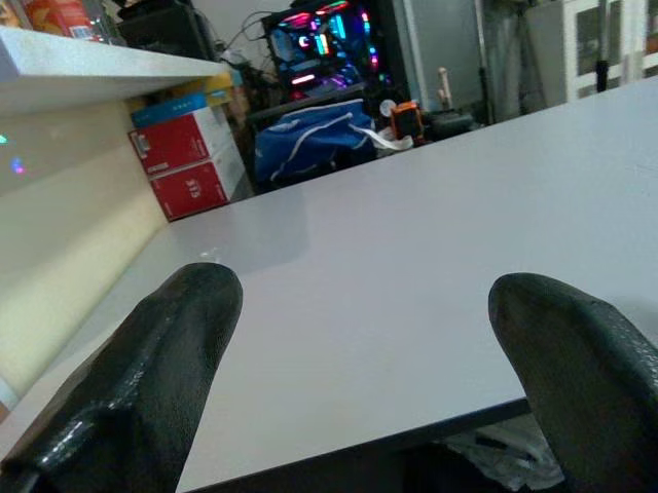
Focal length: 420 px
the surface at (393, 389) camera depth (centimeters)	29
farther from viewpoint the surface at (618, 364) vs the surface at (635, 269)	surface at (635, 269)
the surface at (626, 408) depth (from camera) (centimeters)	6
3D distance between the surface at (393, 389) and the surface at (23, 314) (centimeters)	44
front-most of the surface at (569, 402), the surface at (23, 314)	surface at (569, 402)
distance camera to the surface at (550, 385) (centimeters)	8
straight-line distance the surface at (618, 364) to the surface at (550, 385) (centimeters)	2
